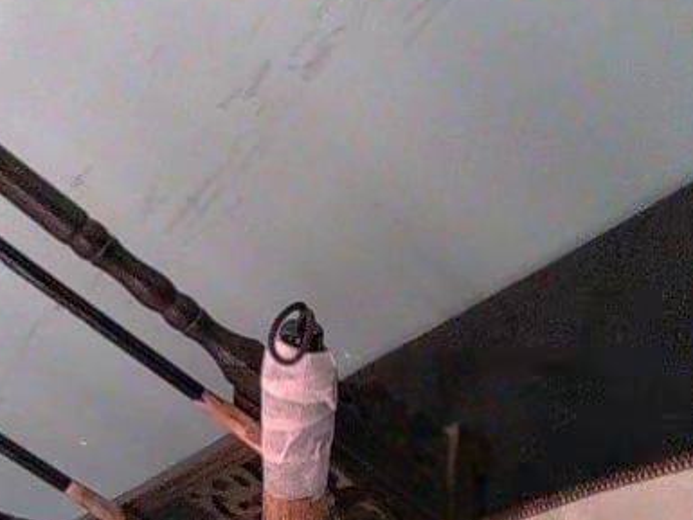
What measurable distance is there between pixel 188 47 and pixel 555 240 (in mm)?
216

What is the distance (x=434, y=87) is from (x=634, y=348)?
0.149 meters

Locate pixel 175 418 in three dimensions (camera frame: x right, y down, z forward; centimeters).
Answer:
(-14.1, 13.1, 56.5)

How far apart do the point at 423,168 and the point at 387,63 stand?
0.059 meters

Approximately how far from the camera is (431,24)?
1.094 feet

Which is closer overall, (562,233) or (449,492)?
(449,492)

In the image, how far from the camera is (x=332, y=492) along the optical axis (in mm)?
256

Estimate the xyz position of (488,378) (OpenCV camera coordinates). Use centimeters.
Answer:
(7.1, 6.1, 36.8)

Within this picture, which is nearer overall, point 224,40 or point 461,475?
point 461,475

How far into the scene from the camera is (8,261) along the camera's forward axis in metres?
0.227

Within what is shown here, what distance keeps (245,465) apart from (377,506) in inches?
2.41

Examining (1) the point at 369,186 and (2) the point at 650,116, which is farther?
(1) the point at 369,186

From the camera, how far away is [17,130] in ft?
1.324

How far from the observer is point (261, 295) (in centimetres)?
45.8

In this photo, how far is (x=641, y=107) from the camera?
1.130 feet

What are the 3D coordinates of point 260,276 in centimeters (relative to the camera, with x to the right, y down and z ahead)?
(-5.5, 1.1, 44.8)

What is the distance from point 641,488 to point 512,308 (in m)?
0.146

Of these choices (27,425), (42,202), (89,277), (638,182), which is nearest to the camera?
(42,202)

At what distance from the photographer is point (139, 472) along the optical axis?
2.066ft

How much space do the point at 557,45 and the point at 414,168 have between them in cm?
8.8

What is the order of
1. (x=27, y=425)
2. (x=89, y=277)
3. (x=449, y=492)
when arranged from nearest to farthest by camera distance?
(x=449, y=492) → (x=89, y=277) → (x=27, y=425)

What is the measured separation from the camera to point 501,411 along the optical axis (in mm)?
344

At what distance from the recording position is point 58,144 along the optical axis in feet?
1.332
